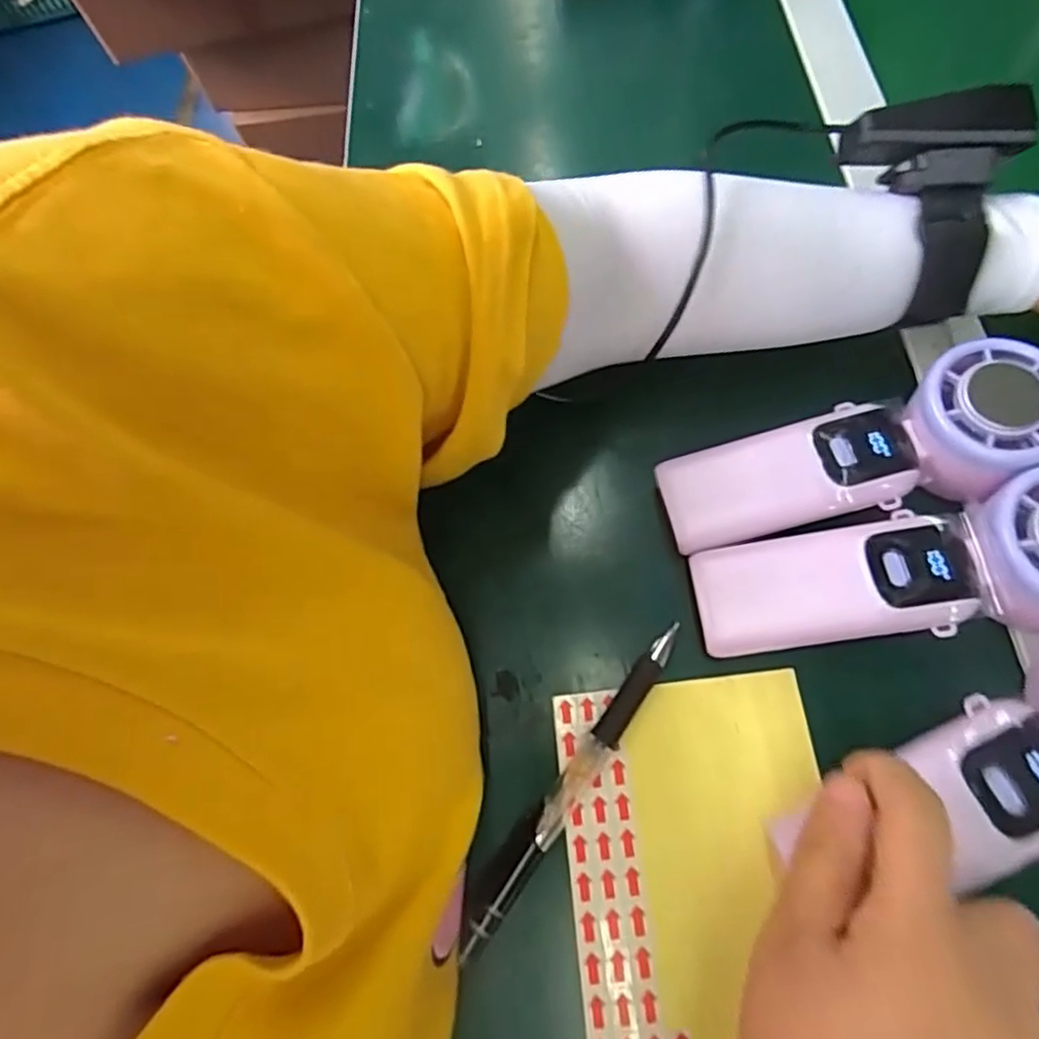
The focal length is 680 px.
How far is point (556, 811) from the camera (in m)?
0.259
